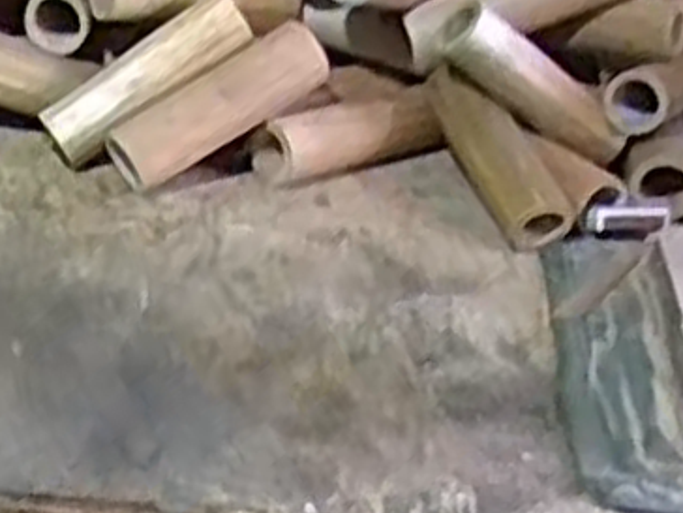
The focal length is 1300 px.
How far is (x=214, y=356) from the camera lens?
0.840 m

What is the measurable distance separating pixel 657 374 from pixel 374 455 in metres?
0.203

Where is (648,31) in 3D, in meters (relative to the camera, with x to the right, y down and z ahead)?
(0.246, -0.182, 1.095)

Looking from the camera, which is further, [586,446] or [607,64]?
[607,64]

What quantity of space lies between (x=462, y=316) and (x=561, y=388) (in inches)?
3.69

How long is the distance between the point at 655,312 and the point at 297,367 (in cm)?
25.5

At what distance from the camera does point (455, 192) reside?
108.3cm

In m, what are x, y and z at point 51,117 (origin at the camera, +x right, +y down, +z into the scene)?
(-0.233, -0.112, 1.024)

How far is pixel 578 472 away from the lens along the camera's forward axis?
2.573 feet

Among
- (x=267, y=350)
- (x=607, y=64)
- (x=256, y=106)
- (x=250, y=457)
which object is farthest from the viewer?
(x=607, y=64)

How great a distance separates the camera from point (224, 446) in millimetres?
761

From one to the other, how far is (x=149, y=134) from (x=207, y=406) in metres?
0.287

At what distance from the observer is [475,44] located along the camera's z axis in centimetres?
104.7

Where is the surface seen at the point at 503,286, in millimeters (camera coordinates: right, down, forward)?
(117, 22, 974)

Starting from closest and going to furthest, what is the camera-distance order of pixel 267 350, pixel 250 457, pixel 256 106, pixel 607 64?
pixel 250 457, pixel 267 350, pixel 256 106, pixel 607 64

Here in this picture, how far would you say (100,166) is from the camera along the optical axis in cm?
103.5

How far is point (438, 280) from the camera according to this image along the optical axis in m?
0.966

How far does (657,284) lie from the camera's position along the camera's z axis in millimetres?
944

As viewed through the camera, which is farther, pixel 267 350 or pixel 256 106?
pixel 256 106

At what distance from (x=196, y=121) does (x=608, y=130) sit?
0.341m

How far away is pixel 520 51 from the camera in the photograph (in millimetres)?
1051

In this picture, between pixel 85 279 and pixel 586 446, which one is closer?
pixel 586 446

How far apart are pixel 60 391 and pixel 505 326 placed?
31.7cm
